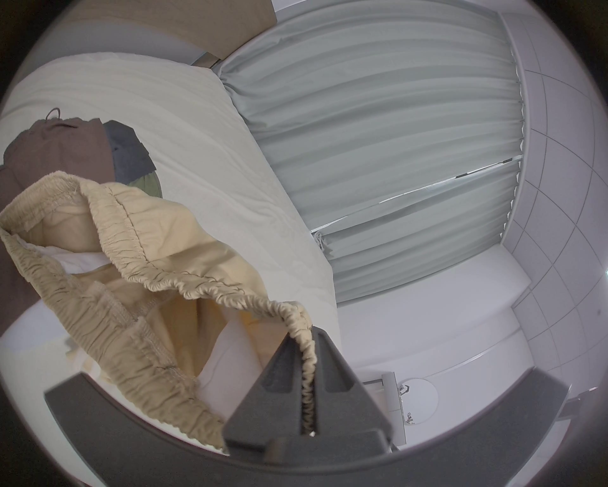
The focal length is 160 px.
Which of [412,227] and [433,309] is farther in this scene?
[433,309]

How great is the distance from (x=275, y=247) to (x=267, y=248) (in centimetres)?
7.5

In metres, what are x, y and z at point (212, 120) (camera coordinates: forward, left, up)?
(0.530, 0.379, 0.515)

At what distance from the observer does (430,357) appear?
1606 mm

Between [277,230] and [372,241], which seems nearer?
[277,230]

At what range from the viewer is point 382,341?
71.29 inches

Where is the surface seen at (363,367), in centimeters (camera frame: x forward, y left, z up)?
(191.0, -84.7, -175.2)

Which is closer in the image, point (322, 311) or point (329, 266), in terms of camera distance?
point (322, 311)

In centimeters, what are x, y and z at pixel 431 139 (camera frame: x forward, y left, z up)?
(88.0, -93.2, 76.6)

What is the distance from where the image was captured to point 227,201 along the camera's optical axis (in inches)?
19.77

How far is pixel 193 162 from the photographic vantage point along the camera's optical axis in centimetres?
39.1

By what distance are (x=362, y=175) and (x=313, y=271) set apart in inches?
30.78

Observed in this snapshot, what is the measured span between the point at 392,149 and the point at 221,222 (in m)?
1.178

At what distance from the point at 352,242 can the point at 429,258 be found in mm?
1045

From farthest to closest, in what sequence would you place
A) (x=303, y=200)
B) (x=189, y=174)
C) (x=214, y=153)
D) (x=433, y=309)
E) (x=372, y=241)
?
1. (x=433, y=309)
2. (x=372, y=241)
3. (x=303, y=200)
4. (x=214, y=153)
5. (x=189, y=174)

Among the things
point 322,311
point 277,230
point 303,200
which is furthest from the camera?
point 303,200

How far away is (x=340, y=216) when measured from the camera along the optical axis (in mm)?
1359

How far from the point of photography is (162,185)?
0.287m

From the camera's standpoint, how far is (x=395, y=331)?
180.1cm

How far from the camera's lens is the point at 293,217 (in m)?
1.138

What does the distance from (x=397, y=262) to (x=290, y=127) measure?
166.7 cm

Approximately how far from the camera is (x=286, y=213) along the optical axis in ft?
3.380

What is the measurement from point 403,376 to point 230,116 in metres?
3.200
